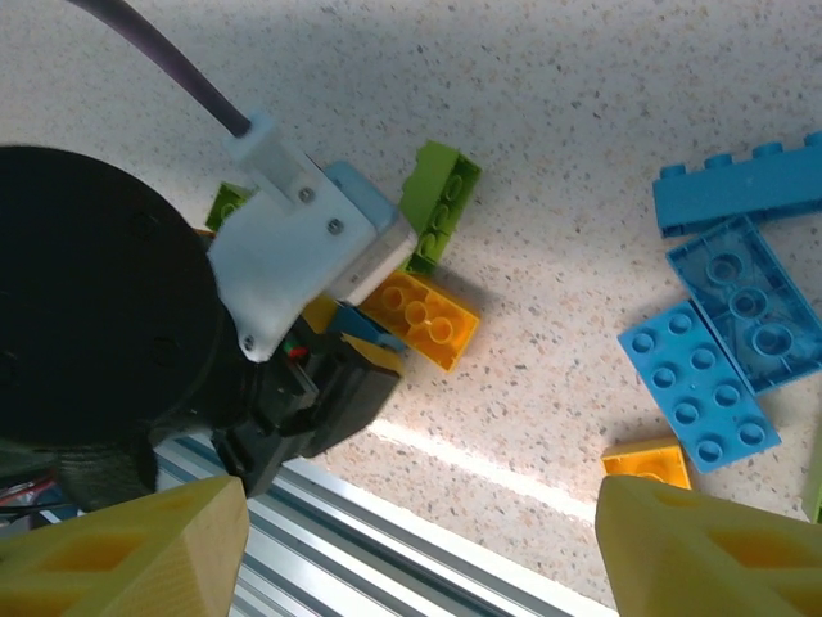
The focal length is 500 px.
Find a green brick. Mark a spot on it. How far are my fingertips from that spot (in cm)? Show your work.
Where the fingertips would meet: pixel (420, 500), depth ~ 9.3 cm
Green brick: pixel (233, 196), depth ~ 32.5 cm
Forward = object depth - fingertip depth = 32.5 - 9.3 = 23.2 cm
Right of the fingertips ~ -11.8 cm
Down from the fingertips ~ -11.1 cm
Total distance = sqrt(forward**2 + right**2 + down**2) = sqrt(23.2**2 + (-11.8)**2 + (-11.1)**2) = 28.3 cm
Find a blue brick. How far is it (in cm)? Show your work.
Location: (717, 420)
Edges: (654, 317), (741, 458)
Span in pixels = sqrt((741 - 654)**2 + (458 - 317)**2) = 166 px
Physical span ~ 6.3 cm
Depth = focal length * physical span / span in pixels = 500 * 6.3 / 166 = 19.0 cm
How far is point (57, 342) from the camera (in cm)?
9.0
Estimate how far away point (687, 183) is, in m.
0.191
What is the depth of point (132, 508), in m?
0.076
